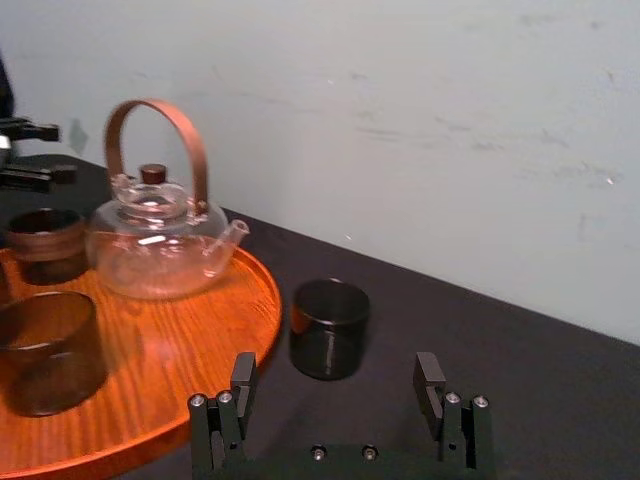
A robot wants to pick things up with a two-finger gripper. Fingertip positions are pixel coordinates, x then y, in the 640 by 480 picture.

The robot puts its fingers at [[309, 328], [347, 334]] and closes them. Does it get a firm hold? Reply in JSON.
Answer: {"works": false, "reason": "too_narrow"}

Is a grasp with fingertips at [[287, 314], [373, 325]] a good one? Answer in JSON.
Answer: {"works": true}

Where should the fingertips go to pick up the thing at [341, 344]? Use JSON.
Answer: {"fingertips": [[279, 322], [379, 334]]}

